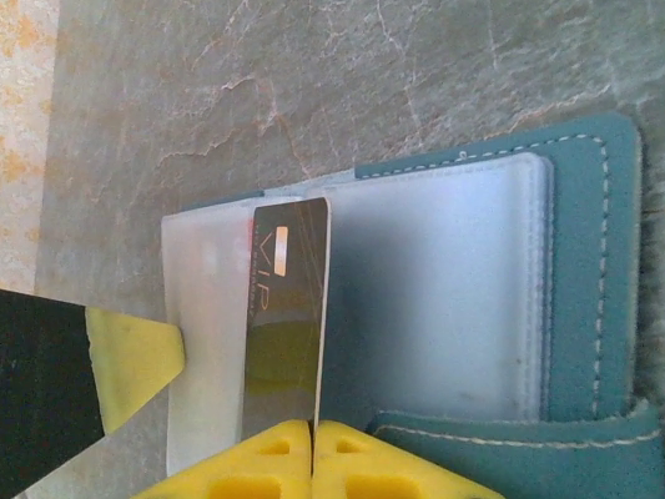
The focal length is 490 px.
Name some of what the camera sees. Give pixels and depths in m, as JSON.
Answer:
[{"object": "dark VIP card", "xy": [286, 306], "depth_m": 0.106}]

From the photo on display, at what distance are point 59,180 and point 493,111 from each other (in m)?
0.404

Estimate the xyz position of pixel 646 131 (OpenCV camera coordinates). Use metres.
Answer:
(0.047, -0.018, 0.075)

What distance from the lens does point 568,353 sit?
76 mm

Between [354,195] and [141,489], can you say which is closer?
[354,195]

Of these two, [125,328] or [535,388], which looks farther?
[125,328]

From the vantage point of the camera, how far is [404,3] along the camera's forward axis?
115 mm

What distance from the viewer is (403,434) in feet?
0.288

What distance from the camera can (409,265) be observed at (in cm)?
9.9

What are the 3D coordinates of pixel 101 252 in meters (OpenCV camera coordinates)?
(-0.140, 0.002, 0.289)

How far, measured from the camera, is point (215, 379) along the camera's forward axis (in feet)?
0.489

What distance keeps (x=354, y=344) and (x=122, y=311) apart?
0.183m

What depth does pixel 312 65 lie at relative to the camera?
141 millimetres

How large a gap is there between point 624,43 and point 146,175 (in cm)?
21.1

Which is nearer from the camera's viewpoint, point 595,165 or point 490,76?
point 595,165

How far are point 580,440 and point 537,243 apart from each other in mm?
30

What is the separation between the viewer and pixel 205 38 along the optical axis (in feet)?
0.651

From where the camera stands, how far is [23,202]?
522mm
